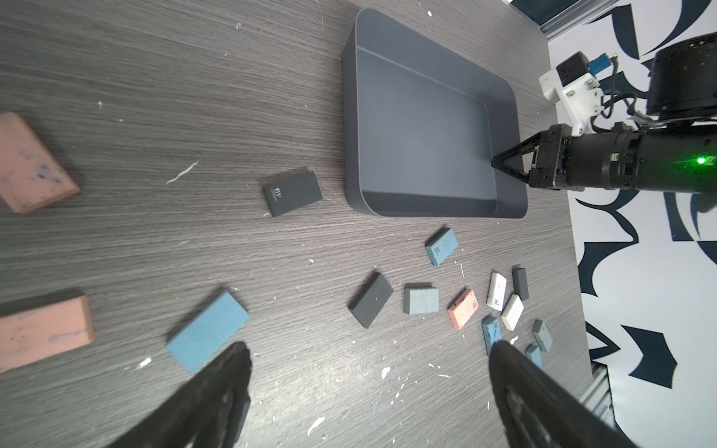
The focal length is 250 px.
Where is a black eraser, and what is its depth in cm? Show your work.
Location: (292, 193)
Opposite edges: (266, 201), (317, 181)
Span in the image = √((317 − 266)² + (201 − 181)²) = 55 px
Physical span ≈ 4.7 cm
Depth = focal length × physical span / span in the image = 250 × 4.7 / 55 = 21.4 cm
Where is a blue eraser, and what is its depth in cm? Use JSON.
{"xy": [208, 335], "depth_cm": 17.0}
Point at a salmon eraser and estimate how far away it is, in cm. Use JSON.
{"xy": [462, 308], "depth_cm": 31.2}
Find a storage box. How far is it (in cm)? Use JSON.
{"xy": [424, 127], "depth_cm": 31.6}
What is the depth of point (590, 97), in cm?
27.9
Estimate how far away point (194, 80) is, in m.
0.19
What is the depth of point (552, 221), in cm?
50.3
